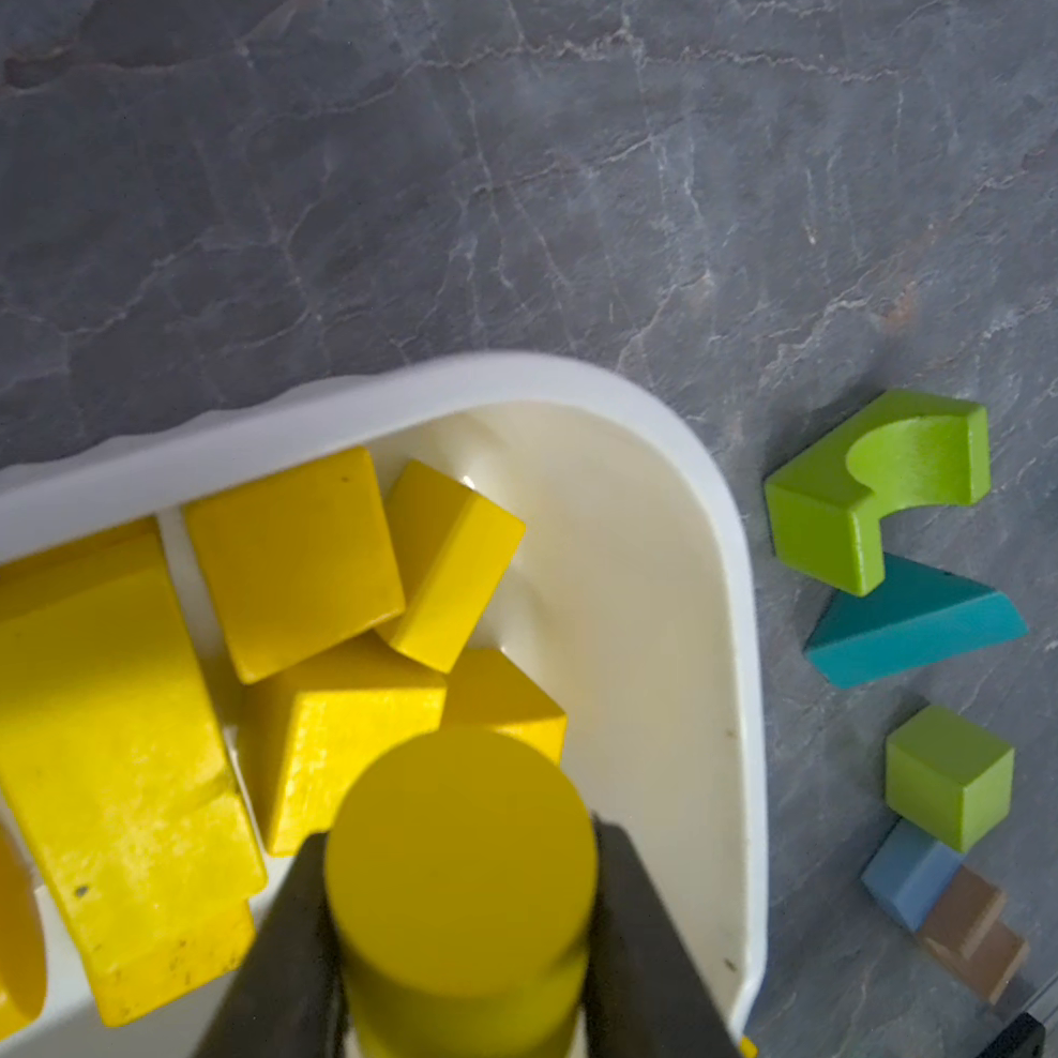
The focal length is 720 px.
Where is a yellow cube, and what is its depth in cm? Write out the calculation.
Pixel: (291, 539)
Edges: (211, 597), (388, 535)
Apparent span = sqrt((388 - 211)^2 + (597 - 535)^2) = 188 px
Physical span: about 2.9 cm
Distance = focal length * physical span / apparent span = 720 * 2.9 / 188 = 11.1 cm
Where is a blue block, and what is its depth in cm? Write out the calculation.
Pixel: (926, 615)
Edges: (890, 555), (924, 666)
Apparent span = sqrt((924 - 890)^2 + (666 - 555)^2) = 116 px
Physical span: about 3.5 cm
Distance = focal length * physical span / apparent span = 720 * 3.5 / 116 = 21.7 cm
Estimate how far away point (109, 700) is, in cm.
10.7
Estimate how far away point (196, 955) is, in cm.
13.7
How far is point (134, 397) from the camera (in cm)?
13.0
